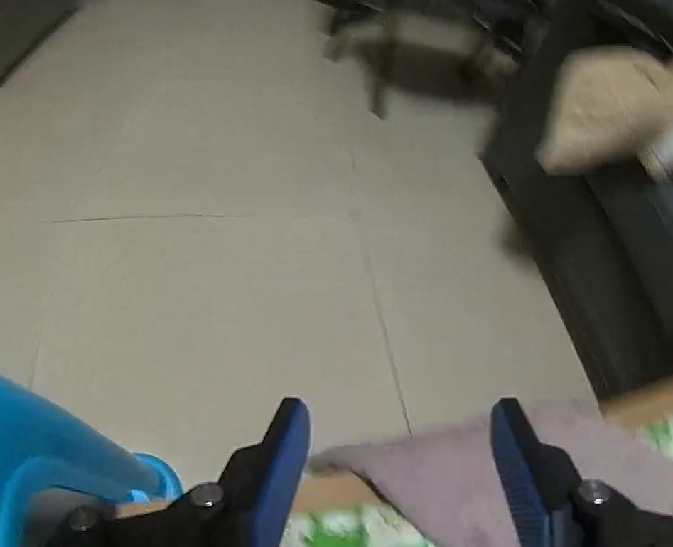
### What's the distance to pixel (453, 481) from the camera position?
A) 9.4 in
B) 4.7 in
A

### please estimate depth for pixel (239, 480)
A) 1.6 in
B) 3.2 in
B

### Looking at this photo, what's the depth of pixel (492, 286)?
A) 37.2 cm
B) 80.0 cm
B

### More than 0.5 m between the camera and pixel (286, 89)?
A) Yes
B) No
A

